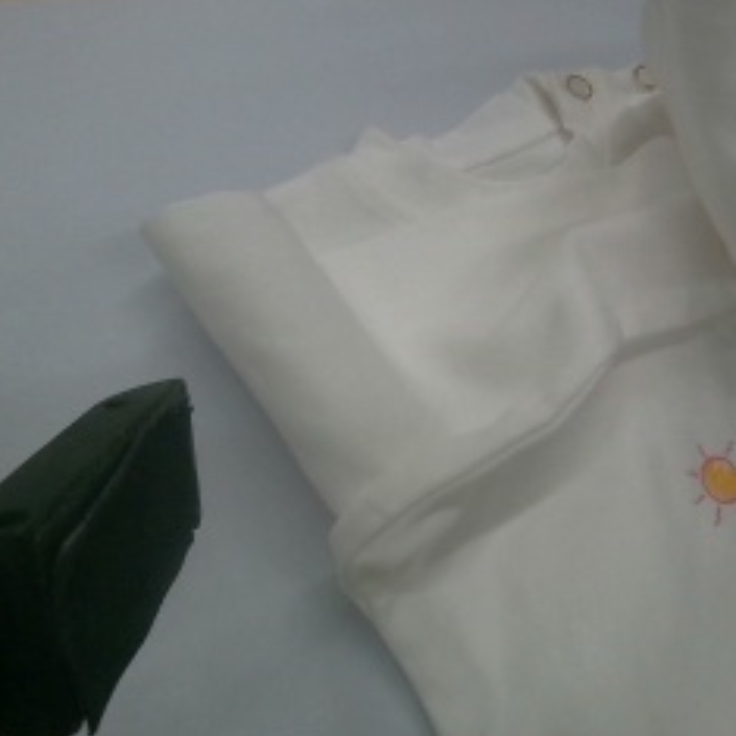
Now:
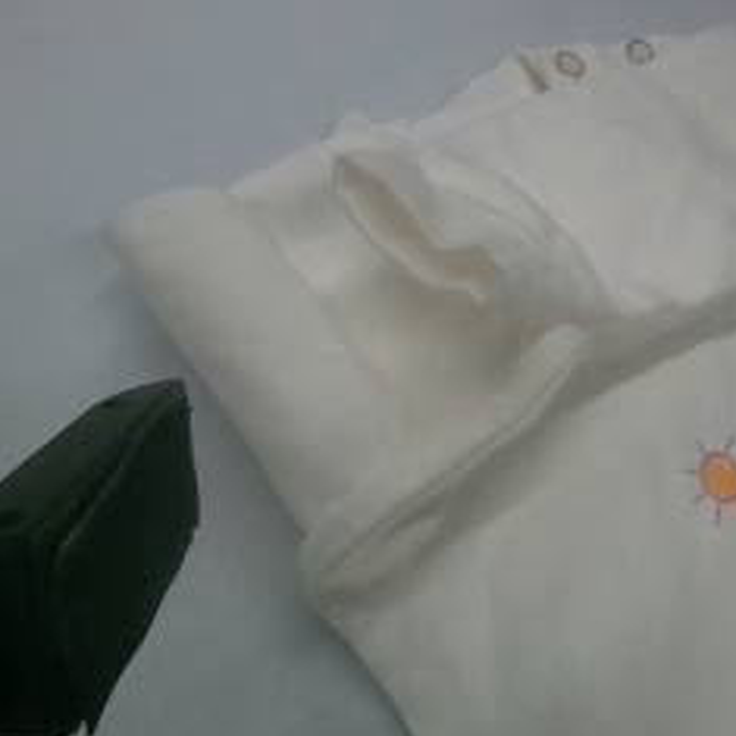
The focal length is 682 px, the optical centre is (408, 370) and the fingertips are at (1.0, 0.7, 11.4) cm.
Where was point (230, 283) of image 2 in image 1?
[266, 280]
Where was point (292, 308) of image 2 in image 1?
[323, 305]
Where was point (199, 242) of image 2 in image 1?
[237, 242]
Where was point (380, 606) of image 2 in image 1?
[403, 589]
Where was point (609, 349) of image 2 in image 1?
[617, 355]
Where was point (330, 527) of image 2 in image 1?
[360, 510]
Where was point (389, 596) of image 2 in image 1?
[412, 580]
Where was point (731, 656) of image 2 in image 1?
[730, 650]
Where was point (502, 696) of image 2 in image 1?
[514, 682]
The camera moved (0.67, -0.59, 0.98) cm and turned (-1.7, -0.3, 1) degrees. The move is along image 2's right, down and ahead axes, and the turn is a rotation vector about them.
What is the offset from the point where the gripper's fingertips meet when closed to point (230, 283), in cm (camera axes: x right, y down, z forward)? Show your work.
In image 1: (266, 280)
Lens distortion: small
Without the rotation = (266, 280) rotated by (1.7, 0.3, -1) degrees = (267, 262)
Parallax in x = 267 - 230 = 37 px
Pixels from centre = 267 - 408 = -141 px
Depth = (focal length * move right - pixels from centre * move ahead) / parallax = (682 * 0.67 - (-141) * 0.98) / 37 = (456.94 - (-138.18)) / 37 = 595.12 / 37 = 16.1 cm
Right of the camera = (x - centre x) * depth / focal length = (230 - 408) * 16.1 / 682 = -4.2 cm
Down from the camera = (y - centre y) * depth / focal length = (283 - 370) * 16.1 / 682 = -2.1 cm
Offset = (right, down, depth) - fingertips = (-4.2, -2.1, 16.1) - (1.0, 0.7, 11.4) = (-5.2, -2.8, 4.7) cm
Is that point where the fingertips would close? no
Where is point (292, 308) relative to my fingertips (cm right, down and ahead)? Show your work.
In image 1: (323, 305)
Lens distortion: small
Without the rotation = (323, 305) rotated by (1.7, 0.3, -1) degrees = (325, 286)
Parallax in x = 325 - 292 = 33 px
Pixels from centre = 325 - 408 = -83 px
Depth = (focal length * move right - pixels from centre * move ahead) / parallax = (682 * 0.67 - (-83) * 0.98) / 33 = (456.94 - (-81.34)) / 33 = 538.28 / 33 = 16.3 cm
Right of the camera = (x - centre x) * depth / focal length = (292 - 408) * 16.3 / 682 = -2.8 cm
Down from the camera = (y - centre y) * depth / focal length = (308 - 370) * 16.3 / 682 = -1.5 cm
Offset = (right, down, depth) - fingertips = (-2.8, -1.5, 16.3) - (1.0, 0.7, 11.4) = (-3.8, -2.2, 4.9) cm
Is that point where the fingertips would close? no
